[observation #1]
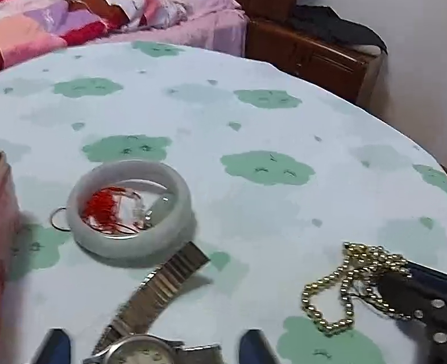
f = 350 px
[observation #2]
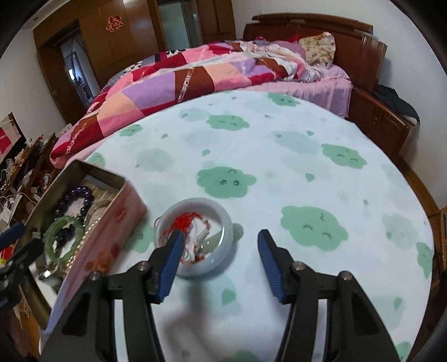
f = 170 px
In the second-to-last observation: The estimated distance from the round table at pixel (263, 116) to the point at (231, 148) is 69 millimetres.
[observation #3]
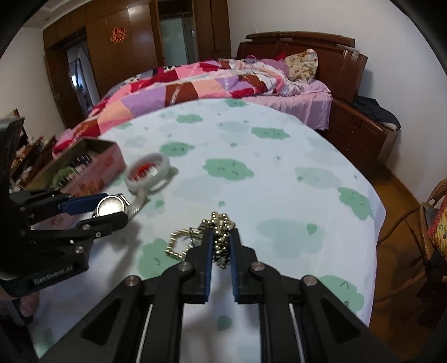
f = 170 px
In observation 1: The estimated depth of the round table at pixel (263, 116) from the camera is 329 millimetres.
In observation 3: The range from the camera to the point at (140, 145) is 310 millimetres.
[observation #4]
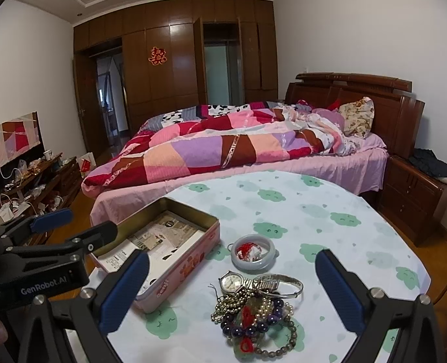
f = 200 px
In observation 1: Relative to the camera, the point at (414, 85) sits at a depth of 1472 millimetres.
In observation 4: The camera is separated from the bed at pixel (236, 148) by 1013 millimetres.
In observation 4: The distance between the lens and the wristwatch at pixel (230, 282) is 258 millimetres.
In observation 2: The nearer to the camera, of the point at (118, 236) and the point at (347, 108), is the point at (118, 236).
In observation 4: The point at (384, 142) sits 1174 millimetres from the camera.
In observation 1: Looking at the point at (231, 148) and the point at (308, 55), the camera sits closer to the point at (231, 148).
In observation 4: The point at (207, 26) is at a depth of 2657 millimetres.
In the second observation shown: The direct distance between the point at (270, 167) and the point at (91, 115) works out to 917 millimetres.
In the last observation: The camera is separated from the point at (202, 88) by 2948 millimetres.
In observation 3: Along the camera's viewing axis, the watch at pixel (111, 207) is 155 millimetres out.
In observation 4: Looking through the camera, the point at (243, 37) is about 2700 millimetres away.
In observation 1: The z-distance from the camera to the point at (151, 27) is 1104 millimetres.
